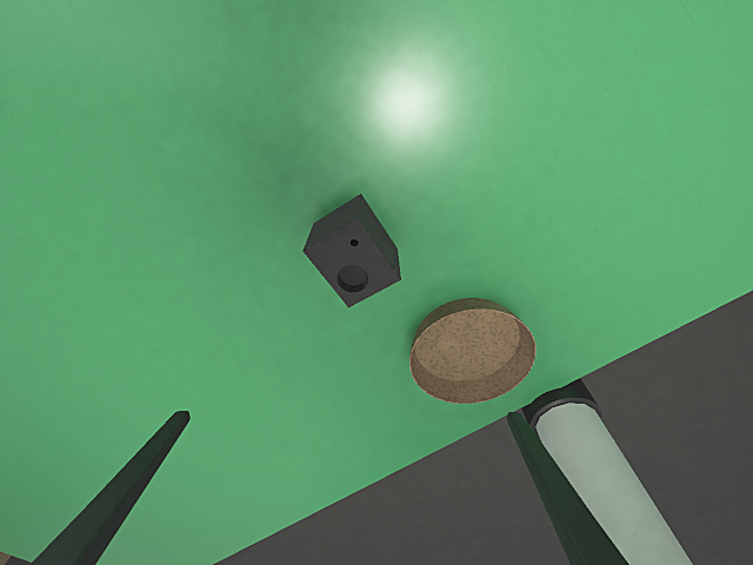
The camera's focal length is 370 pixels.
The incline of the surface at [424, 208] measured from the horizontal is 0 degrees.
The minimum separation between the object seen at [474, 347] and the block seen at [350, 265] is 0.077 m.
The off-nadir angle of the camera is 31 degrees.
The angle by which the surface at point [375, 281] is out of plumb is 90 degrees.
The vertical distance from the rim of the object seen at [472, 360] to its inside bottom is 0.029 m.
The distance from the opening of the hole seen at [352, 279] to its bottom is 0.013 m.
